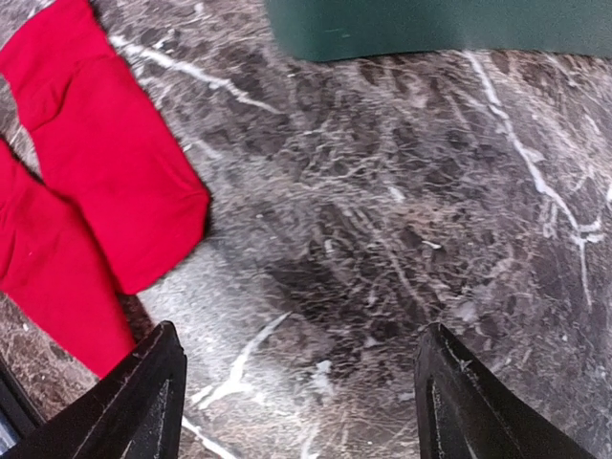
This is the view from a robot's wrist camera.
> Estimate depth: the surface at [130, 35]. In centimeters, please. Format: JSON
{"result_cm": 15.9}
> Estimate depth: the surface at [193, 208]. In centimeters, please. Format: JSON
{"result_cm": 14.6}
> Estimate depth: the surface at [562, 258]. In centimeters, please. Format: JSON
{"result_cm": 14.5}
